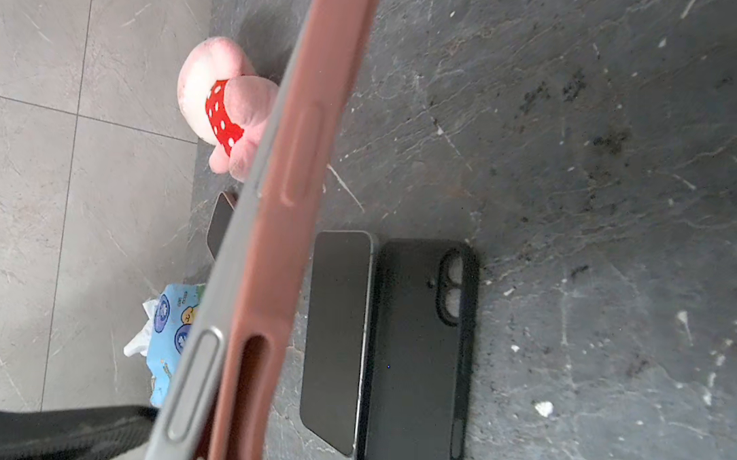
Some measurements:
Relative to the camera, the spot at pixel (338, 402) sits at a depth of 13.1 inches.
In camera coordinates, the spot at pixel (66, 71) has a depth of 23.6 inches.
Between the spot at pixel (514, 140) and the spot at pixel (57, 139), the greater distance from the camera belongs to the spot at pixel (57, 139).
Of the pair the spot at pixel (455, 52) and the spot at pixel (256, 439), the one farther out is the spot at pixel (455, 52).
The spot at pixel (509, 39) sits 10.9 inches from the camera.
